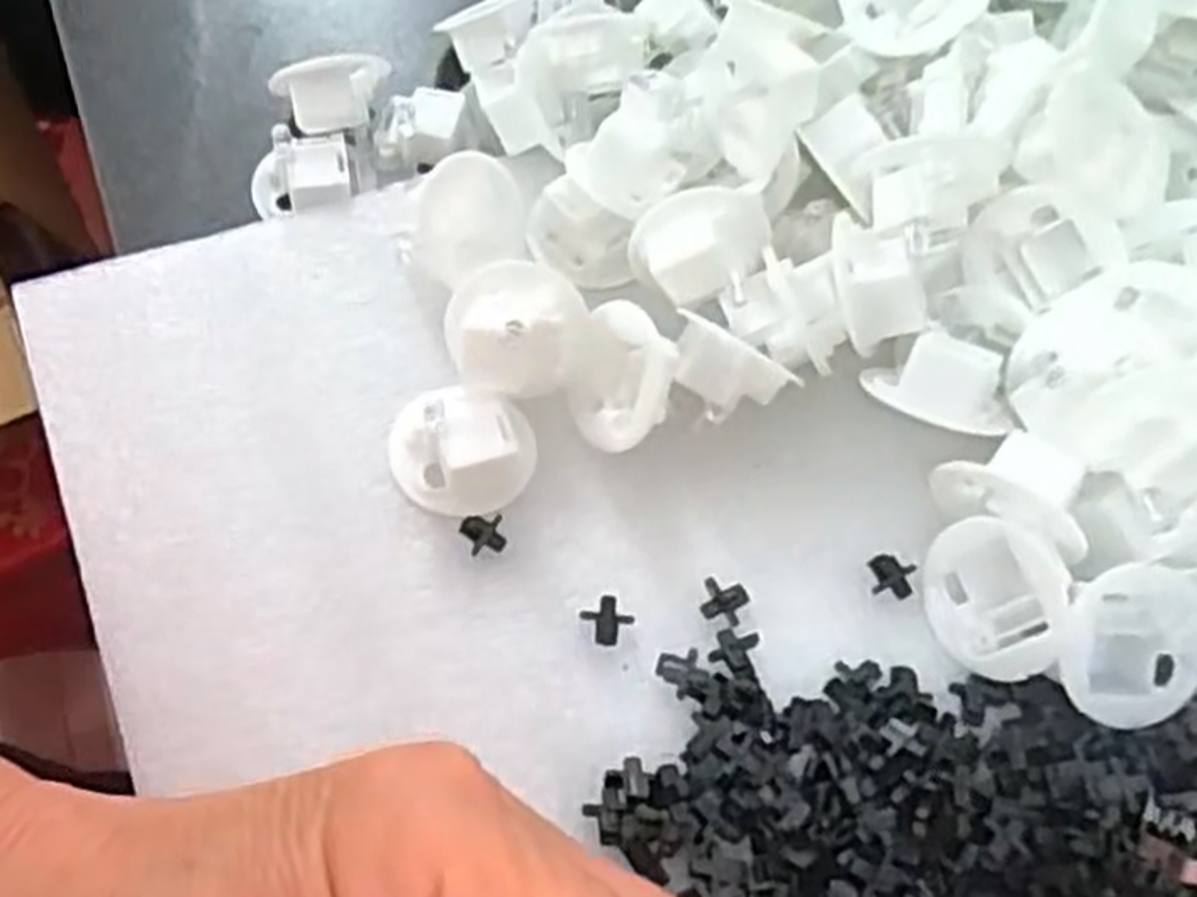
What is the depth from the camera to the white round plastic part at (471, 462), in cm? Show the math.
Opposite edges: (387, 454), (537, 454)
Real span across the line of sight ≈ 3.3 cm
Span in the image = 537 - 387 = 150 px
Focal length ≈ 1180 px
Depth = focal length * real span / span in the image = 1180 * 3.3 / 150 = 26.0 cm
